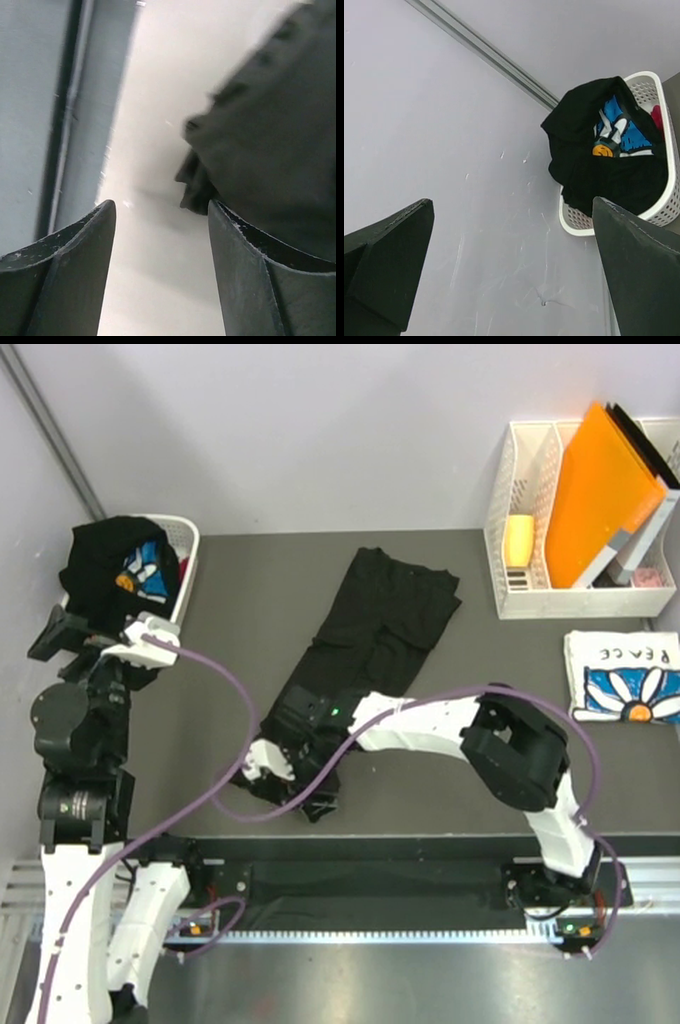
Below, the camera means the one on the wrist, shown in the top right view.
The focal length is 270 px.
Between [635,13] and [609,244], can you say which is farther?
[635,13]

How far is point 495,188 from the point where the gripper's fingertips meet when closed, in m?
0.343

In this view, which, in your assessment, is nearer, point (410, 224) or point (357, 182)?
point (410, 224)

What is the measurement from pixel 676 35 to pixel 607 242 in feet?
1.971

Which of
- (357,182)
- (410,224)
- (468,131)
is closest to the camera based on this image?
(410,224)

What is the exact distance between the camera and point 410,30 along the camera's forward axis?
0.514m

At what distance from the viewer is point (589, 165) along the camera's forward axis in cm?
47.4

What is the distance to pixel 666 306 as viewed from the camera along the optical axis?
7.7cm

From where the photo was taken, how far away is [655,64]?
1.995 feet

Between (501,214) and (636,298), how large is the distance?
38.7 cm

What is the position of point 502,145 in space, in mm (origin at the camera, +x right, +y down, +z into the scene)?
(-19, -45, 545)

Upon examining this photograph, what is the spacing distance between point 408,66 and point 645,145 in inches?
17.04

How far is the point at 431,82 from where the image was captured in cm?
49.5

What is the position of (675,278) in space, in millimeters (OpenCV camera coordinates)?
(43, 29, 72)

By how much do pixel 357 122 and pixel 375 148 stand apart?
0.045 m

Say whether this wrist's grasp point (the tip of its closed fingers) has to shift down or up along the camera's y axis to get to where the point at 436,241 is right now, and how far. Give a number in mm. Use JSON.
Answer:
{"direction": "down", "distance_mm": 84}

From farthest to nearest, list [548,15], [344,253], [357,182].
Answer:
1. [548,15]
2. [357,182]
3. [344,253]

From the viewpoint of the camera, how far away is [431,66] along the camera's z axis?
0.510 m

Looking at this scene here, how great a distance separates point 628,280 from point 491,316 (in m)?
0.345

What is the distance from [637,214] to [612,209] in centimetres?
34.2

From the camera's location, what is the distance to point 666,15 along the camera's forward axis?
528 mm

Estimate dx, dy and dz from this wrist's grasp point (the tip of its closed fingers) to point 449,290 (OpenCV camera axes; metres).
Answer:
(-0.084, 0.148, 0.220)

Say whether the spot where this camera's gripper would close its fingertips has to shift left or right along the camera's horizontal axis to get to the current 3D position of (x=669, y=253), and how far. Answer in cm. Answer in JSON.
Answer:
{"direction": "right", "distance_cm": 4.4}

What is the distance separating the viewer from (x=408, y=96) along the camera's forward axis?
452mm

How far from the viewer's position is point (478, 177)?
47.8 centimetres

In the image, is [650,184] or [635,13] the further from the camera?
[635,13]

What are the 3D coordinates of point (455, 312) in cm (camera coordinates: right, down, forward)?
(-7.6, 19.3, 36.2)
